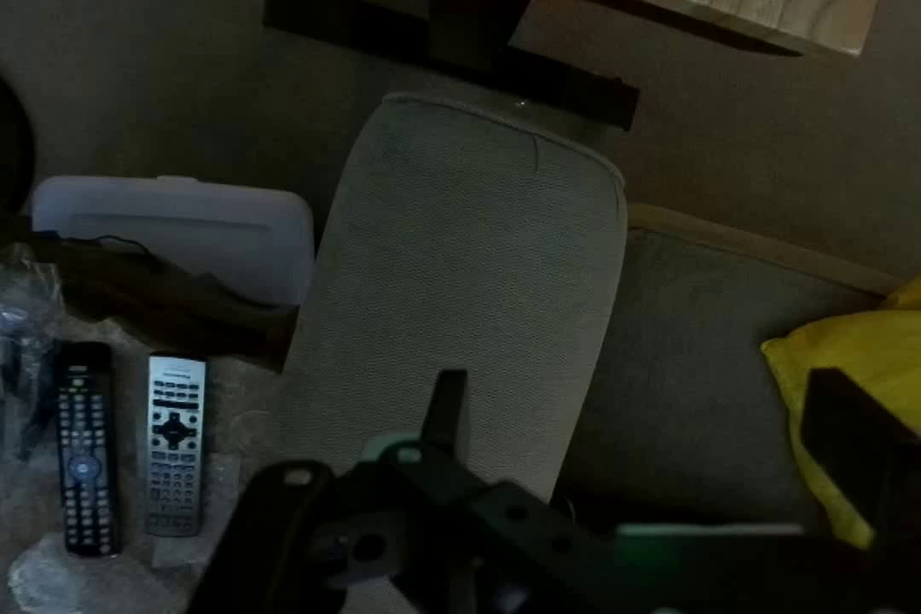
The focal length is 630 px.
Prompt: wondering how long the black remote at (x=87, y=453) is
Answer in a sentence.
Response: I'd put the black remote at (x=87, y=453) at 209 millimetres.

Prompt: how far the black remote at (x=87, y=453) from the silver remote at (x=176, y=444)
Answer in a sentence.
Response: It comes to 78 millimetres.

